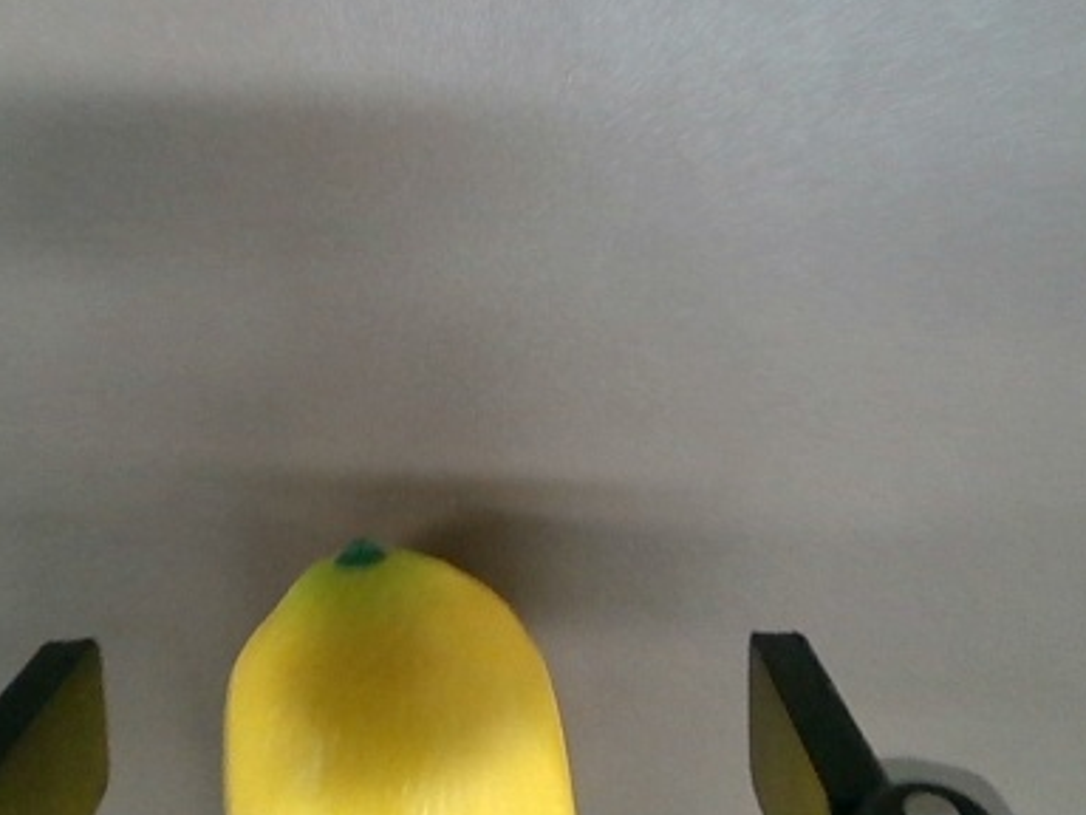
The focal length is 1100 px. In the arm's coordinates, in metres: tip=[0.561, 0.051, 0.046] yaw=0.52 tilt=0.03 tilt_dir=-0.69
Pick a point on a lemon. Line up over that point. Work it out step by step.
Lemon: pixel (400, 790)
Where the gripper would land: (432, 600)
Gap right in the image ≈ -0.004 m
Gap up in the image ≈ -0.022 m
Image right, in the arm's axes = (cos(yaw), sin(yaw)) = (cos(0.52), sin(0.52)) = (0.868, 0.497)
Image up, in the arm's axes = (-sin(yaw), cos(yaw)) = (-0.497, 0.868)
Move = gap right · image right + gap up · image up = -0.004 · (0.868, 0.497) + (-0.022) · (-0.497, 0.868) = (0.007, -0.021) m
New position = tip + move = (0.561, 0.051) + (0.007, -0.021) = (0.568, 0.030) m
Distance to move = √(0.007² + (-0.021)²) = 0.022 m
Lined up already (within 0.02 m)? 0.022 ≥ 0.02, so no
